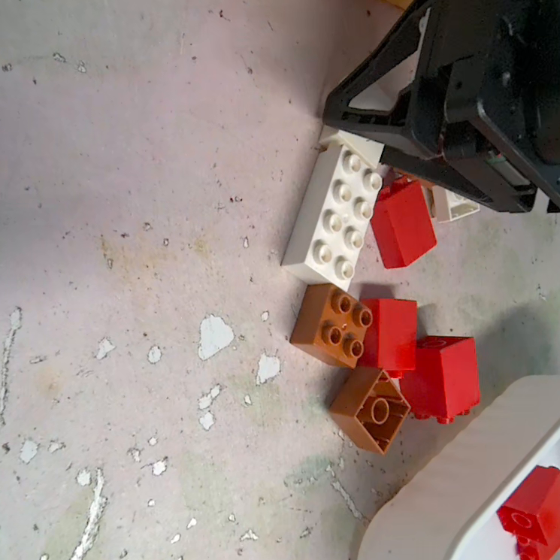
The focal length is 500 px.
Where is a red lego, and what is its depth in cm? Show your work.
Location: (438, 386)
Edges: (440, 337), (440, 422)
Apparent size = 422 - 337 = 85 px
True size ~ 4.6 cm
Depth = focal length * true size / apparent size = 500 * 4.6 / 85 = 27.1 cm
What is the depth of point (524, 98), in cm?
17.2
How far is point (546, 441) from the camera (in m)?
0.281
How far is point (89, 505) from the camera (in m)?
0.213
